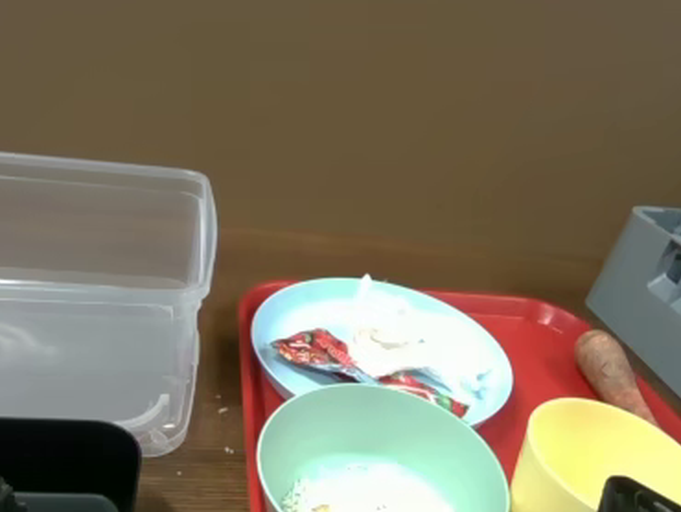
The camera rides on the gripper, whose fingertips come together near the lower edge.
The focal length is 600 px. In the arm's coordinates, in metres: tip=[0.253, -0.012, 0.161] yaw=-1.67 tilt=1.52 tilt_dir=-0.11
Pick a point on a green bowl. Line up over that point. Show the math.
Green bowl: at (348, 424)
Spot straight below the gripper: below the image
Gap right in the image: about 0.044 m
Gap up in the image: about 0.187 m
Image right, in the arm's axes = (cos(yaw), sin(yaw)) = (cos(-1.67), sin(-1.67)) = (-0.099, -0.995)
Image up, in the arm's axes = (-sin(yaw), cos(yaw)) = (0.995, -0.099)
Move = gap right * image right + gap up * image up = 0.044 * (-0.099, -0.995) + 0.187 * (0.995, -0.099) = (0.182, -0.062) m
New position = tip + move = (0.253, -0.012) + (0.182, -0.062) = (0.435, -0.074) m
Length of the move = sqrt(0.182^2 + (-0.062)^2) = 0.192 m
Lined up before moving (within 0.02 m)? 0.192 >= 0.02, so no
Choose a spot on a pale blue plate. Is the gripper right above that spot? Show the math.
Pale blue plate: at (306, 306)
Spot straight below the gripper: below the image
Gap right in the image: about 0.021 m
Gap up in the image: about 0.337 m
Image right, in the arm's axes = (cos(yaw), sin(yaw)) = (cos(-1.67), sin(-1.67)) = (-0.099, -0.995)
Image up, in the arm's axes = (-sin(yaw), cos(yaw)) = (0.995, -0.099)
Move = gap right * image right + gap up * image up = 0.021 * (-0.099, -0.995) + 0.337 * (0.995, -0.099) = (0.333, -0.054) m
New position = tip + move = (0.253, -0.012) + (0.333, -0.054) = (0.586, -0.066) m
Length of the move = sqrt(0.333^2 + (-0.054)^2) = 0.337 m
Lined up (within 0.02 m)? 0.337 >= 0.02, so no
